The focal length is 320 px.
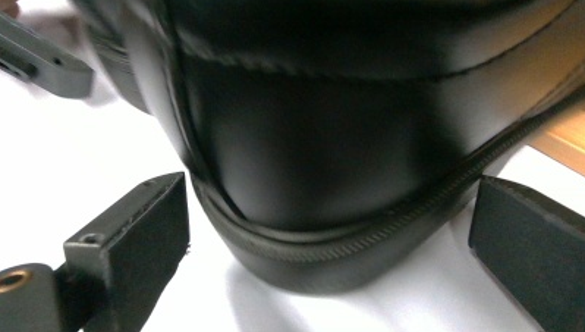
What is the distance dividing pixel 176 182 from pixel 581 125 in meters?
0.148

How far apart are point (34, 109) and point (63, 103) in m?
0.017

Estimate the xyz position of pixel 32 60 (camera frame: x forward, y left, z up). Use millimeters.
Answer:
(133, 108, 44)

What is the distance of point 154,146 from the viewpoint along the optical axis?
150 millimetres

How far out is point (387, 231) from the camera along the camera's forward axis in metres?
0.077

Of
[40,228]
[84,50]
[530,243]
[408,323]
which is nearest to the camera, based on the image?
[530,243]

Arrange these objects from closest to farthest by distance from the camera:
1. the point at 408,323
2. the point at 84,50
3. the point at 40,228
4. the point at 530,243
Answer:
the point at 530,243
the point at 408,323
the point at 40,228
the point at 84,50

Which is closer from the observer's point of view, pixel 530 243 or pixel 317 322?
pixel 530 243

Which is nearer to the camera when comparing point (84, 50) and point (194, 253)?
point (194, 253)

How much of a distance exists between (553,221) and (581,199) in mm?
70

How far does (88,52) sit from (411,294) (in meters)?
0.222

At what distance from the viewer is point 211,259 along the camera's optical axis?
11.8cm

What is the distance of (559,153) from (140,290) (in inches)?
5.86

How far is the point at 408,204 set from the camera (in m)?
0.079

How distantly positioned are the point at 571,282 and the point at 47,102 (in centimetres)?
23.0

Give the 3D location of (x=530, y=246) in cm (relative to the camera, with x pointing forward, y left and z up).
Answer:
(6.9, -5.2, -1.8)

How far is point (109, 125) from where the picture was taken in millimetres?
161

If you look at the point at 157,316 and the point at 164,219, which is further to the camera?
the point at 157,316

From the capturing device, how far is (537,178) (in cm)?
10.5

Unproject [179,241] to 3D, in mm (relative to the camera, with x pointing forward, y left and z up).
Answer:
(84, 30, -20)

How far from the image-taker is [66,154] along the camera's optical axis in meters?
0.154

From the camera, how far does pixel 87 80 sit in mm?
144

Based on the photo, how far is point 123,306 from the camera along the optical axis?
63mm
